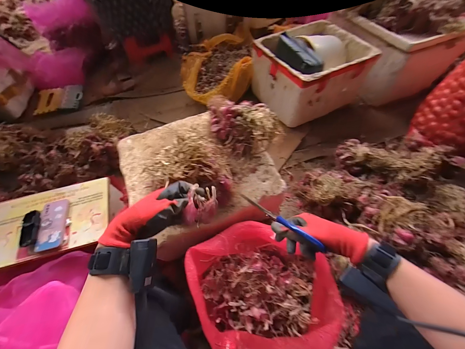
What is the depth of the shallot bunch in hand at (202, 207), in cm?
37.0
